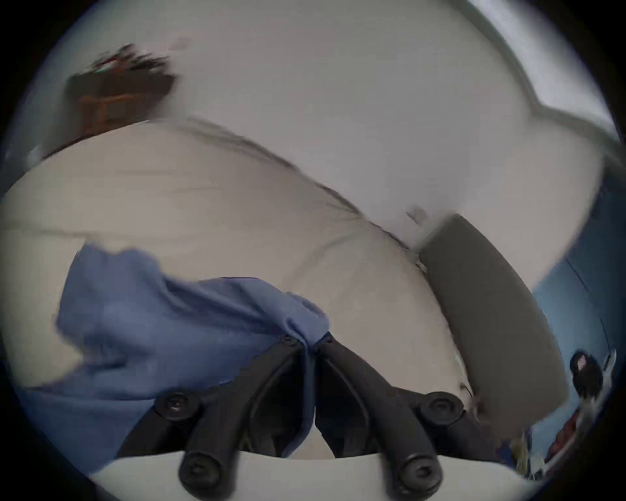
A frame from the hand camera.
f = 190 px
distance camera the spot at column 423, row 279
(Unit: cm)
Estimated at 108.9 cm.
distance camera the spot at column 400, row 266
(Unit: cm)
Estimated at 97.2 cm.
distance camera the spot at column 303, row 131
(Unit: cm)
Estimated at 92.9 cm.
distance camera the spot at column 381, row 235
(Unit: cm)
Estimated at 117.2 cm.
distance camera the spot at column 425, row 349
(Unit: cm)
Estimated at 54.3 cm.
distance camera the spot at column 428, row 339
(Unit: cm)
Estimated at 60.2 cm.
